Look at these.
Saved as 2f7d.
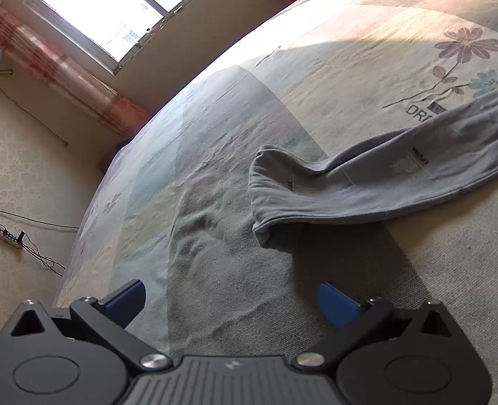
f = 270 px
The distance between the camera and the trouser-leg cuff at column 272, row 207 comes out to 8 inches.
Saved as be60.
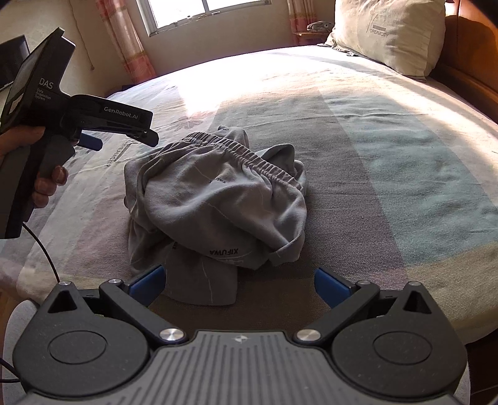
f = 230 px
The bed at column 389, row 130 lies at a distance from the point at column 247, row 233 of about 12 inches.
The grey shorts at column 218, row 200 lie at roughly 7 inches from the camera.
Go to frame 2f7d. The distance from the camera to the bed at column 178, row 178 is 19 inches.
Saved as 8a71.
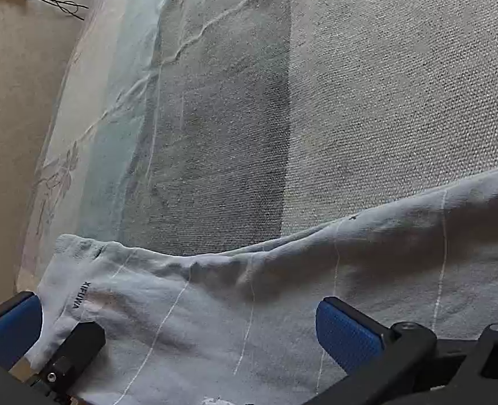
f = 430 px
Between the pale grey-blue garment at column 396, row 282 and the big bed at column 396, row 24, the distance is 5 inches.
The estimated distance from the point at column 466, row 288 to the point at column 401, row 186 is 2 inches.
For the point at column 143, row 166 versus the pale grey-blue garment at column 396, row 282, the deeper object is the point at column 143, row 166.
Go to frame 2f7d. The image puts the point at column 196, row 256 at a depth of 12 inches.
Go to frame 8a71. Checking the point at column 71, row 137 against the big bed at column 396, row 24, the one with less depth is the big bed at column 396, row 24.
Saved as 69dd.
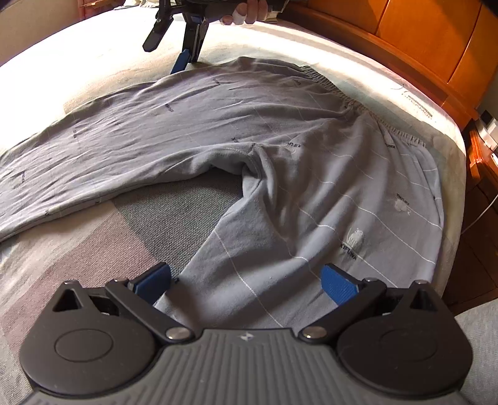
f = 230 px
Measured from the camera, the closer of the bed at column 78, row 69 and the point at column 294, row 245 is the point at column 294, row 245.
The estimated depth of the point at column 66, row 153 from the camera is 8 inches.
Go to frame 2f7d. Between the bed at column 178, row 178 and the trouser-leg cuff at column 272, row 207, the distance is 13 inches.
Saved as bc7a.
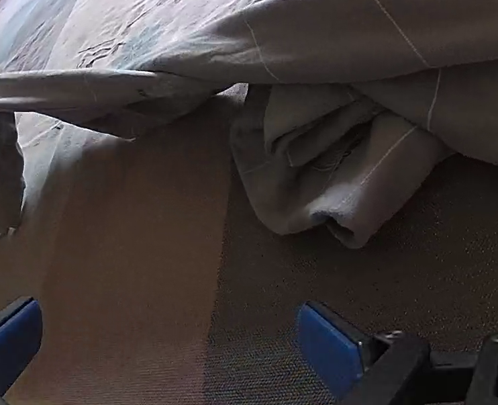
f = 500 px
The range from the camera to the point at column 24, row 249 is 16 inches.
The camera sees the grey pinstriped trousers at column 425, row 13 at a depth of 6 inches.
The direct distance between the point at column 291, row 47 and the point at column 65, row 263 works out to 9 inches.
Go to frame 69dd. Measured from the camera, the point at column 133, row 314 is 3 inches away.
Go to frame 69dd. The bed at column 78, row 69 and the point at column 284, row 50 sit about 17 inches from each other.
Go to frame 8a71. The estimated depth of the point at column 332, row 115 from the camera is 8 inches.
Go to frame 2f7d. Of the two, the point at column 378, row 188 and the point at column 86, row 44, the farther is the point at column 86, row 44.
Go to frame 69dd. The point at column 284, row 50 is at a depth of 16 inches.
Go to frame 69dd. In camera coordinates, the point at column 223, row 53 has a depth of 14 inches.
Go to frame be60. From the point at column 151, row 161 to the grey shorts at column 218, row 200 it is 4 inches.
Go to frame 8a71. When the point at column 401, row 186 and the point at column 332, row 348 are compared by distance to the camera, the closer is the point at column 332, row 348.
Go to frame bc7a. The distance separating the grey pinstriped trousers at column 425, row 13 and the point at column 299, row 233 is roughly 4 inches.
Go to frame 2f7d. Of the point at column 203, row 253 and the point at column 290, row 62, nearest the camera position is the point at column 203, row 253.
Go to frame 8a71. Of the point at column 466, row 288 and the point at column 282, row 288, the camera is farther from the point at column 282, row 288.
